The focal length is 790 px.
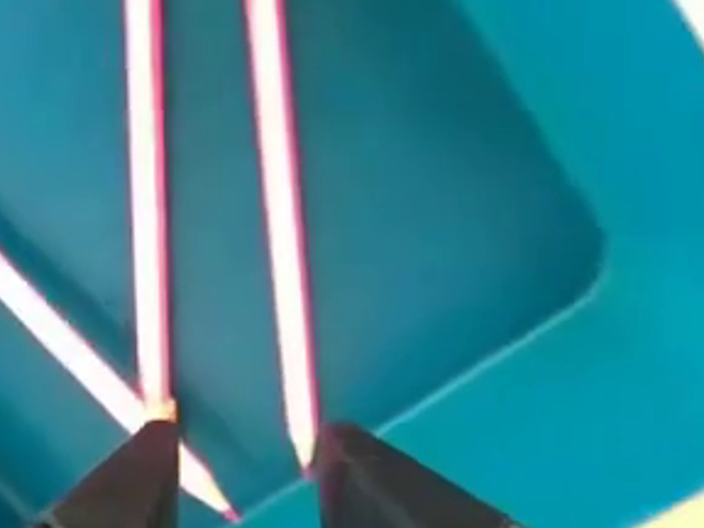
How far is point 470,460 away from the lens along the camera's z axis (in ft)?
0.632

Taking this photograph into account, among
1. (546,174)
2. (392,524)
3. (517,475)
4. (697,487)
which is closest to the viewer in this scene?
(392,524)

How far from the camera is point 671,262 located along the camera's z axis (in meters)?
0.190

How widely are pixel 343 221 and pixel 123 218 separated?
0.054m

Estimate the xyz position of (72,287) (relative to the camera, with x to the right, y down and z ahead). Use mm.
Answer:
(-71, 6, 192)

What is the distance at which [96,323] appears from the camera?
195 millimetres

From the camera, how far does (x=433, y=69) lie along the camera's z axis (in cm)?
19.1

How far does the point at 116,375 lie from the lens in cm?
19.7

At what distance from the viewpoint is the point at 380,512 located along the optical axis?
3.24 inches

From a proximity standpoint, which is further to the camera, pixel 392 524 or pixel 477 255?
pixel 477 255

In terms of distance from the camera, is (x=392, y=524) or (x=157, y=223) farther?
(x=157, y=223)

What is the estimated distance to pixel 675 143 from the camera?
159mm

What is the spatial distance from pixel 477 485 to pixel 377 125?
0.085 metres

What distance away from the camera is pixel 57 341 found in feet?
0.633

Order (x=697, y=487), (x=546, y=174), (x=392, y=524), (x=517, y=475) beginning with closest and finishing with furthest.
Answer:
1. (x=392, y=524)
2. (x=697, y=487)
3. (x=517, y=475)
4. (x=546, y=174)

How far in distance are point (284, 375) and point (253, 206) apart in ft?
0.146

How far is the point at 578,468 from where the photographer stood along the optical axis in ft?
0.561

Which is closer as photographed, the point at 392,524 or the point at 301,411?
the point at 392,524

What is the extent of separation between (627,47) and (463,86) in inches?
1.90

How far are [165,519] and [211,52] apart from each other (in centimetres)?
13.0

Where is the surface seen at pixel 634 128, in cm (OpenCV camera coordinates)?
(5.3, -2.6, 16.8)

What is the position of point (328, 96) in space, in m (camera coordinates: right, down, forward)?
(-0.006, -0.038, 0.189)

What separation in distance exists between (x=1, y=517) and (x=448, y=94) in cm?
15.8
